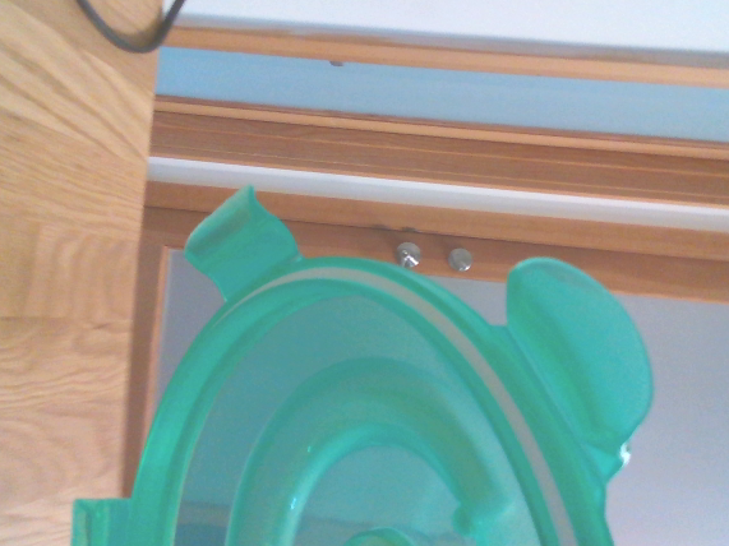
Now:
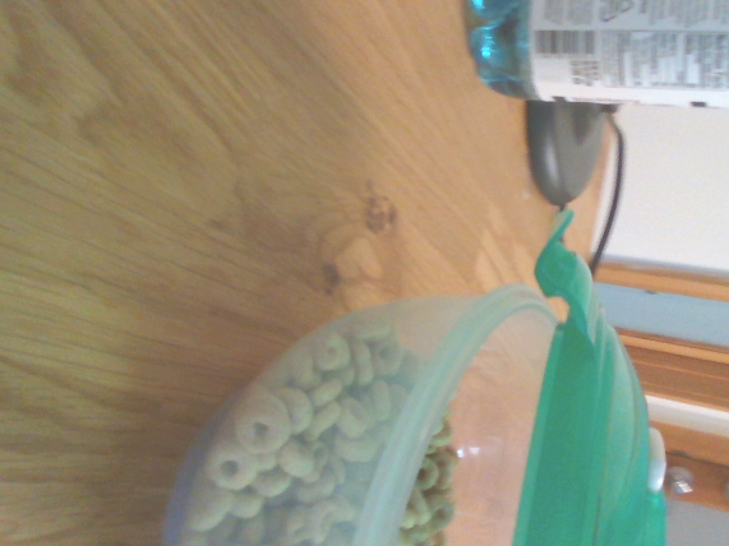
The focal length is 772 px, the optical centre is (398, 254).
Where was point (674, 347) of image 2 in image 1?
[384, 128]
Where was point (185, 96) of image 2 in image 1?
out of view
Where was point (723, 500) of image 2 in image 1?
[448, 267]
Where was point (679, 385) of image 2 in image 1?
[396, 165]
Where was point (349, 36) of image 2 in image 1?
out of view
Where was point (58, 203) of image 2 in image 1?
out of view
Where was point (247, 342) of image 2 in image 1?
out of view
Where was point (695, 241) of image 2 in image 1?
[333, 0]
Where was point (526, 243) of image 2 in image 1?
out of view
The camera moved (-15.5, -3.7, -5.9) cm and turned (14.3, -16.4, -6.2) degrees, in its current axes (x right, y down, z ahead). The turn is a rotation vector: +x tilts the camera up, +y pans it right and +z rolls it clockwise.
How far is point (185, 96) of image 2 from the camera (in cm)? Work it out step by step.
Match in image 1: out of view, so can't triangulate
Estimated depth: about 20.8 cm
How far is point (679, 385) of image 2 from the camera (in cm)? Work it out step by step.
Match in image 1: (396, 165)
Lens distortion: small
Corrected for the turn = (396, 165) rotated by (-14.3, 16.4, 6.2) degrees = (624, 373)
Parallax in x = 624 - 679 = -55 px
Pixels from centre = 624 - 398 = 226 px
Depth = (focal length * move right - pixels from centre * move ahead) / parallax = (772 * (-15.5) - 226 * (-5.9)) / (-55) = (-11966 - (-1333.4)) / (-55) = -10632.6 / (-55) = 193.3 cm
